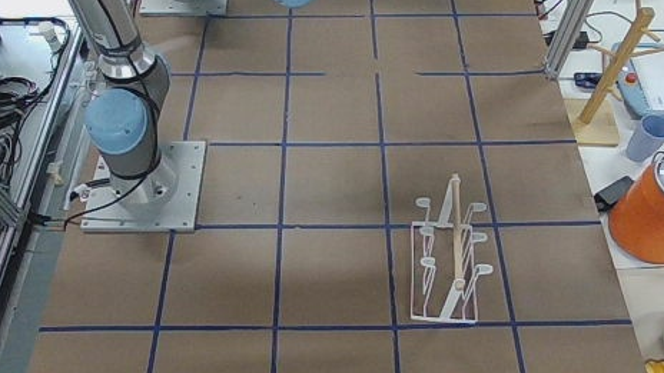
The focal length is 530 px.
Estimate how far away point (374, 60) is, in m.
1.443
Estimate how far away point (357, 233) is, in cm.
116.9
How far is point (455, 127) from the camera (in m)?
1.317
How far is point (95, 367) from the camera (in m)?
1.024
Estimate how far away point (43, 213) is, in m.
2.156
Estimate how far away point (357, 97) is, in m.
1.375
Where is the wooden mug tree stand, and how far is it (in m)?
(614, 63), 1.254 m
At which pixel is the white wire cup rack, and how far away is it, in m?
(442, 267), 1.119 m
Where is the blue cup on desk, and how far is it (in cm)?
(651, 133), 130.1 cm
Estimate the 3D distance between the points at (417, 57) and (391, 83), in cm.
12.3
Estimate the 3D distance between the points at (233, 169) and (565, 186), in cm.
78.0
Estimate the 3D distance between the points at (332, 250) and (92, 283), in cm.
51.3
